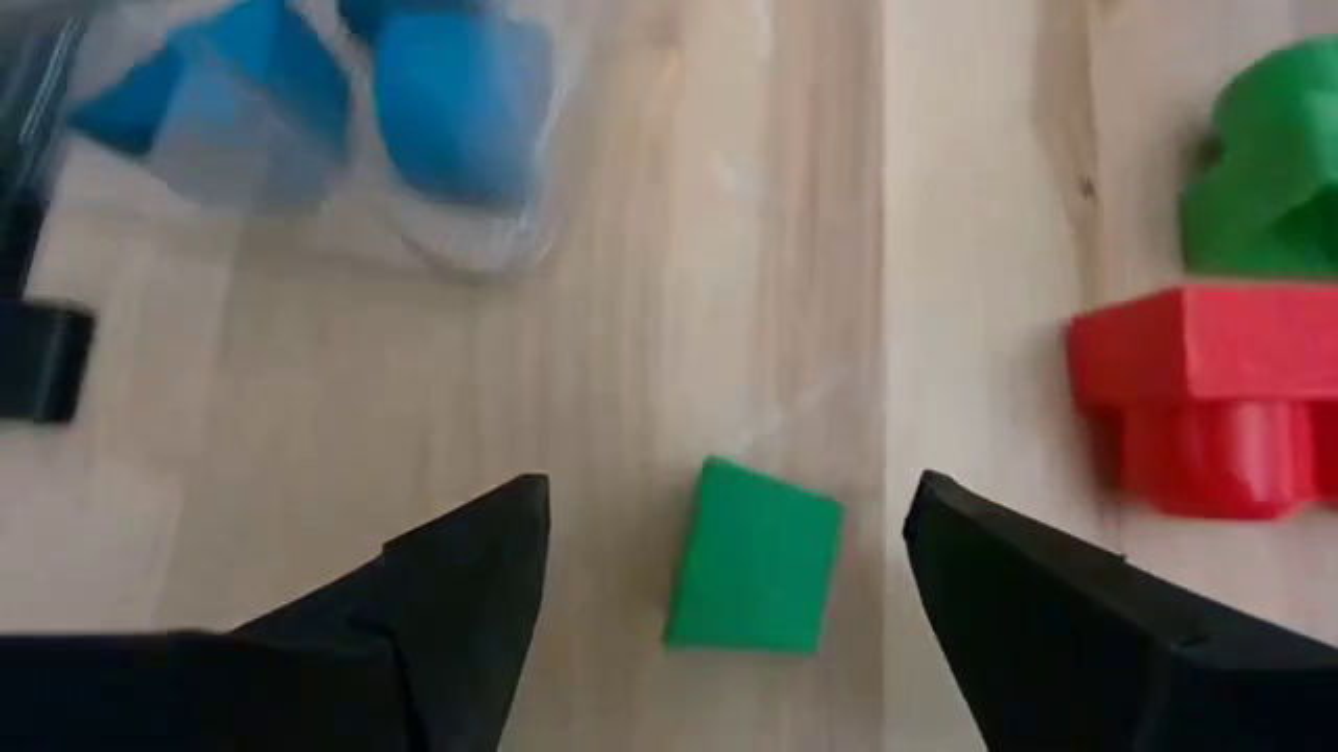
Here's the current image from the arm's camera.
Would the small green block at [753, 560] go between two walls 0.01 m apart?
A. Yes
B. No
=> B
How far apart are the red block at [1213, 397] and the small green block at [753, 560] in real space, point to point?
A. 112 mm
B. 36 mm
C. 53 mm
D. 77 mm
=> D
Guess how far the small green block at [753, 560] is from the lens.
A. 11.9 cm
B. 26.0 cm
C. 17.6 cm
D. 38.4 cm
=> A
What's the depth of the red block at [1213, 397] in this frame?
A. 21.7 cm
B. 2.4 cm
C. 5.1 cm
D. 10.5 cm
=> D
